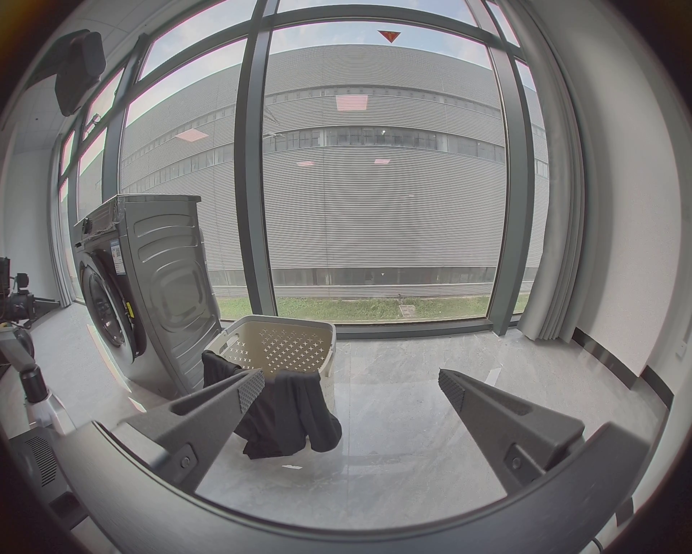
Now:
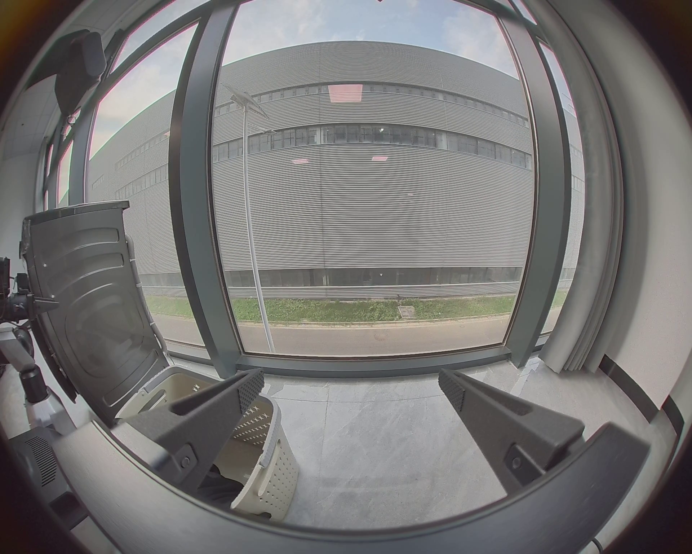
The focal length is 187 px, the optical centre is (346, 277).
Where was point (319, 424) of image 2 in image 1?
[345, 369]
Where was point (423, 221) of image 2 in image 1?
[419, 219]
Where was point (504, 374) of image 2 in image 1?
[487, 339]
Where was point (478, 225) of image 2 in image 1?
[461, 223]
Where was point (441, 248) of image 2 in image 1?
[433, 239]
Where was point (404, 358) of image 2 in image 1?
[406, 325]
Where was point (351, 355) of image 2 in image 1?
[365, 322]
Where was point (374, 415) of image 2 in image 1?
[385, 362]
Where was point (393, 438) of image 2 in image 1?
[401, 376]
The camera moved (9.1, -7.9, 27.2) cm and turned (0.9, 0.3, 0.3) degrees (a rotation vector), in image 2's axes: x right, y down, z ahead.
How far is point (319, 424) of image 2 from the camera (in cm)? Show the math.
In image 1: (345, 369)
Lens distortion: too large to triangulate
Depth by eye: about 56.8 cm
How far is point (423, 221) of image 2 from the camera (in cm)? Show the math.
In image 1: (419, 219)
Lens distortion: small
Without the rotation = (419, 219) rotated by (-0.9, -0.3, -0.3) degrees = (417, 222)
Parallax in x = 417 - 423 = -6 px, too small to triangulate
Depth by eye: about 65.6 cm
